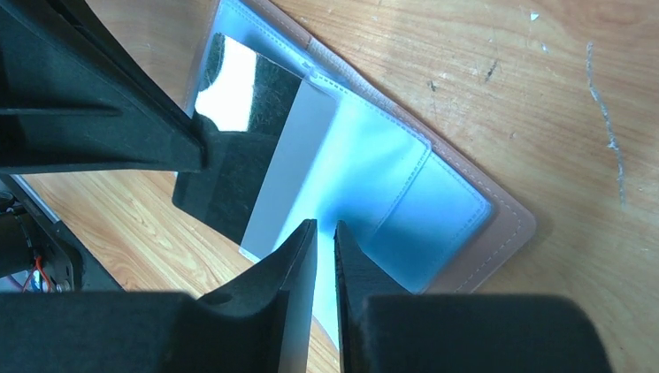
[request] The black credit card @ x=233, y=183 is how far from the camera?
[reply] approx. 7in
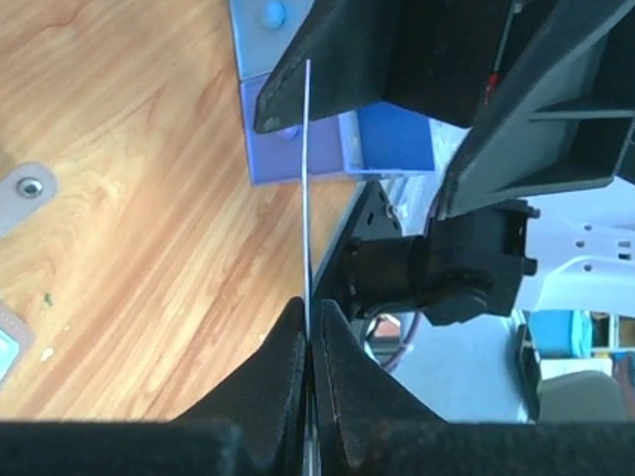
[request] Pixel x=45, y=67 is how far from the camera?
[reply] approx. 12in
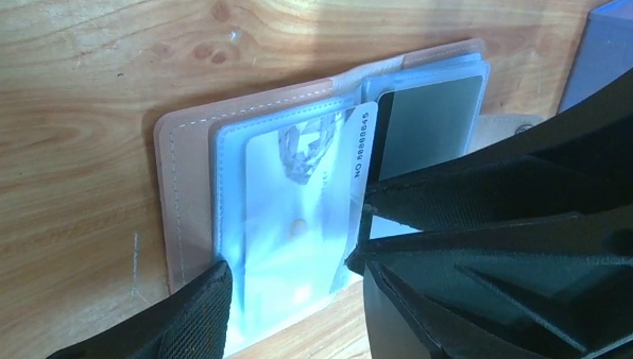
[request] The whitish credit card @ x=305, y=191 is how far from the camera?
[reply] approx. 6in
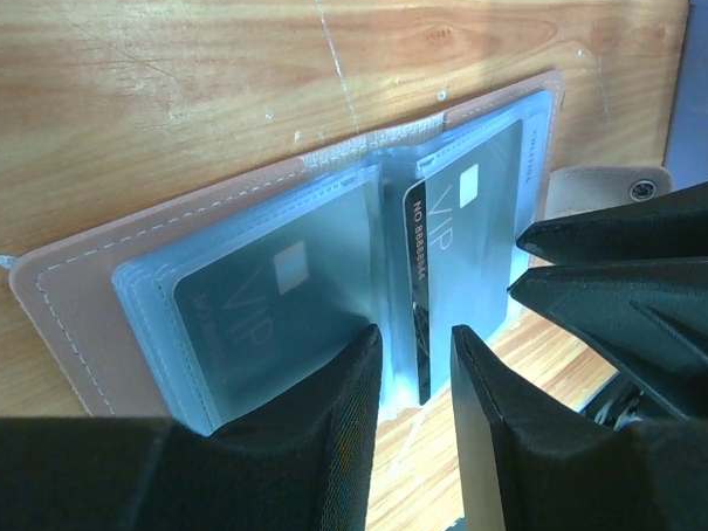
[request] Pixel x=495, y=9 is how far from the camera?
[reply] approx. 5in
